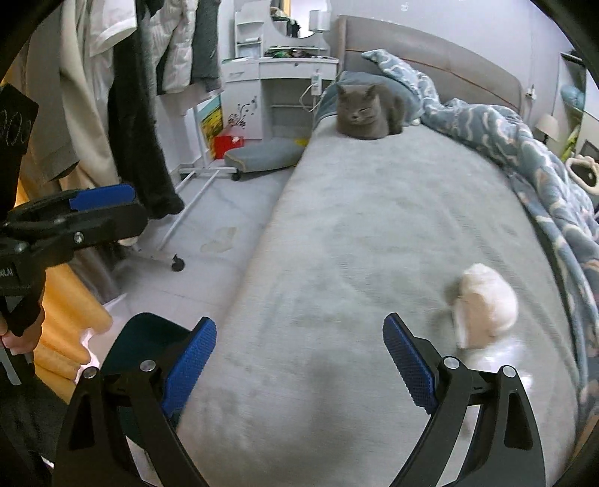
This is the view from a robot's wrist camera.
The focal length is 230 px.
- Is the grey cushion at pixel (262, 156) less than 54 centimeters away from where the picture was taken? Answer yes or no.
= no
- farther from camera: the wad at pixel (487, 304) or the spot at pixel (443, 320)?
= spot at pixel (443, 320)
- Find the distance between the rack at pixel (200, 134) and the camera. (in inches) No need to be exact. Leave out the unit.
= 43
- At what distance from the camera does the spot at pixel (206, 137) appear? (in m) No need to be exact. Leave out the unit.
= 1.23
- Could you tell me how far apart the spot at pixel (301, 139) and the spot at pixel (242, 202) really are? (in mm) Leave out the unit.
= 769
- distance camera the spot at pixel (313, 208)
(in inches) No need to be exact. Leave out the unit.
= 12
